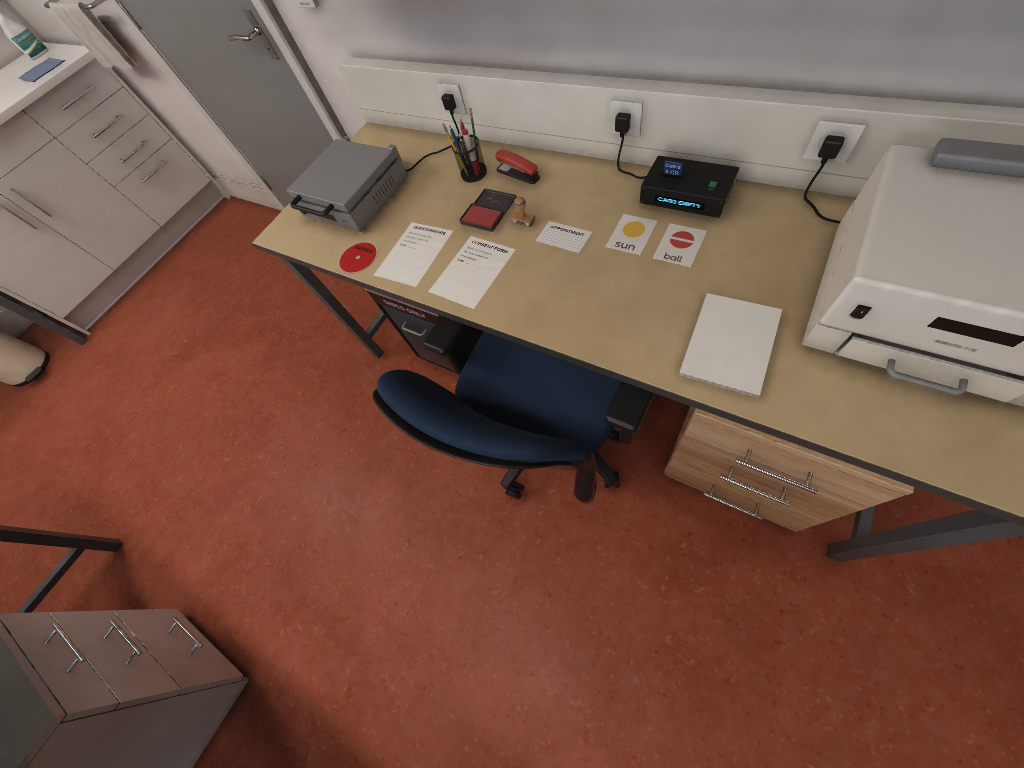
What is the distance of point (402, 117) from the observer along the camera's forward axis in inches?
55.89

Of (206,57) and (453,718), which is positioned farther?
(206,57)

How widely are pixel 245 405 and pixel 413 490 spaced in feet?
3.393

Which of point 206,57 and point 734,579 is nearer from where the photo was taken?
point 734,579

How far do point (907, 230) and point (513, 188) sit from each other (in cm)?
89.1

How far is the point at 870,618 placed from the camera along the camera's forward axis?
46.96 inches

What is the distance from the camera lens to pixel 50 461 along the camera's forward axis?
6.866 feet

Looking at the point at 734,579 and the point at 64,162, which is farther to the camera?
the point at 64,162

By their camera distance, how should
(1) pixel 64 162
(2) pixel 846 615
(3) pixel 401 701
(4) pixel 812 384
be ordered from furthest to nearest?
(1) pixel 64 162
(3) pixel 401 701
(2) pixel 846 615
(4) pixel 812 384

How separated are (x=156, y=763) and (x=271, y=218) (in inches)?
106.40

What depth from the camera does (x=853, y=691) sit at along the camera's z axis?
113.0 centimetres

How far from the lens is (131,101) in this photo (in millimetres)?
2302

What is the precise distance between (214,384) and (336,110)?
1.454 metres

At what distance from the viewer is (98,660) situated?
1.139 m

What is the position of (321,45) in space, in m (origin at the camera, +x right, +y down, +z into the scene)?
(-0.657, -1.167, 1.414)

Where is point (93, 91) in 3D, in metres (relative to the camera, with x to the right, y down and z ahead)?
(-2.209, -1.544, 2.166)

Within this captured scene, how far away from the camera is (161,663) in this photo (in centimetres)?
125.7

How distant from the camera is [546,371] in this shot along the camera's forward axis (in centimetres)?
115.6

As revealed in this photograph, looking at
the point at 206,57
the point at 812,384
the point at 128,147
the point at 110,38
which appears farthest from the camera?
the point at 128,147

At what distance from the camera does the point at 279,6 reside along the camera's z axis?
1.362 m

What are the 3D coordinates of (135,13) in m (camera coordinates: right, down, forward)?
(-1.565, -1.540, 1.706)

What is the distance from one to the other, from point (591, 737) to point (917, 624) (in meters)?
0.984

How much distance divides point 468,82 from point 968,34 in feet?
3.490
